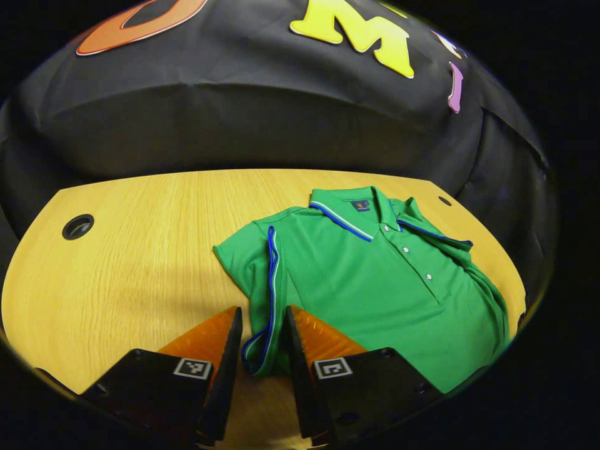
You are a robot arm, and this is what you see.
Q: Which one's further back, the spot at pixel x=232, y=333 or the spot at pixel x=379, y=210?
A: the spot at pixel x=379, y=210
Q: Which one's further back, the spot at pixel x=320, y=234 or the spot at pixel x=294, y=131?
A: the spot at pixel x=294, y=131
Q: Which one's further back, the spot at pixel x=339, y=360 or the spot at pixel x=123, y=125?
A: the spot at pixel x=123, y=125
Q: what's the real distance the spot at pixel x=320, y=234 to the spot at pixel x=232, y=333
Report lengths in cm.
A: 15.8 centimetres
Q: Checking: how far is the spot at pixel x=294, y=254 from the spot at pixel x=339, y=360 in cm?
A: 13.2 centimetres
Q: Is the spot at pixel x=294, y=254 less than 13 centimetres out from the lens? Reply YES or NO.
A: NO
